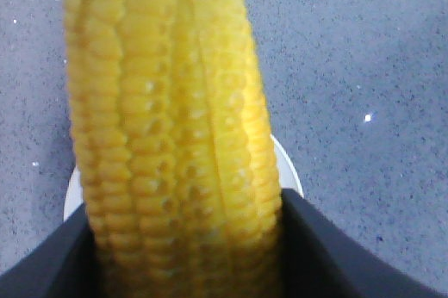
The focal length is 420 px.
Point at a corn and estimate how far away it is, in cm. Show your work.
Location: (171, 133)
Opposite edges: (73, 138), (268, 123)
Span in pixels = sqrt((268 - 73)**2 + (138 - 123)**2) = 196 px
Actual span ~ 4.4 cm
Depth = focal length * actual span / span in pixels = 420 * 4.4 / 196 = 9.4 cm
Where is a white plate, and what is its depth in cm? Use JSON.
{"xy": [289, 178], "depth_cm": 36.7}
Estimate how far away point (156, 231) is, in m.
0.091
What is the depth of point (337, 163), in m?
0.394
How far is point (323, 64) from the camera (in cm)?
43.3
